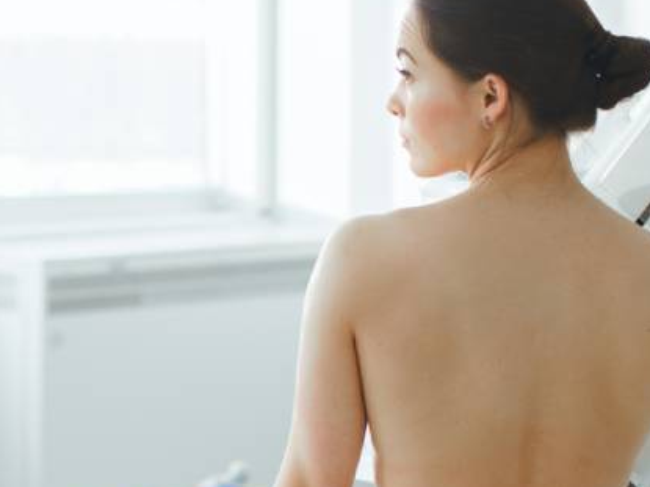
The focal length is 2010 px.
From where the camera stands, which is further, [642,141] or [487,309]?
[642,141]

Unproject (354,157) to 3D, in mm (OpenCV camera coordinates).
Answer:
(74, -217, 5106)

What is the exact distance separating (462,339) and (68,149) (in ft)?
11.2

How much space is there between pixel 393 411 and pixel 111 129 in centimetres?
346

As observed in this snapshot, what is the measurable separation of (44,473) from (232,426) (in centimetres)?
59

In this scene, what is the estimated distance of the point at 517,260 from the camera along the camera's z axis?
5.65 feet

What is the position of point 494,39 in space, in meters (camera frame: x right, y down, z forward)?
(0.14, -0.17, 1.74)

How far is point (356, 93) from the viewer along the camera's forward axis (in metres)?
5.09

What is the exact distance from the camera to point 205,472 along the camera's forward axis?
4762mm

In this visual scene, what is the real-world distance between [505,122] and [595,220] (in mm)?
119

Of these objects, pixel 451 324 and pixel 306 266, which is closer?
pixel 451 324

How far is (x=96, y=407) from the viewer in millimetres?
4480

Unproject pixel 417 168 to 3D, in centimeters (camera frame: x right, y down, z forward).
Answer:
(8, -7, 181)

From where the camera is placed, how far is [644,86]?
1819 millimetres

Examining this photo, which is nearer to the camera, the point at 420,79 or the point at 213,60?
the point at 420,79

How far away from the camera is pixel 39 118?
16.2 ft

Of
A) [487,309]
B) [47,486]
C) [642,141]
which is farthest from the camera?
[47,486]

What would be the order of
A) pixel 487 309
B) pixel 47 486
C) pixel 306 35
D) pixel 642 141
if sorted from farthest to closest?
pixel 306 35
pixel 47 486
pixel 642 141
pixel 487 309

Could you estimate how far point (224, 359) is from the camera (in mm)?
4763

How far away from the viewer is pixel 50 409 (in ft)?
14.4

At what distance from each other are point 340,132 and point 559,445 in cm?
344

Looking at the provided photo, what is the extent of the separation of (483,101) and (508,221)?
11 cm

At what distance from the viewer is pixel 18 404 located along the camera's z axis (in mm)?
4427
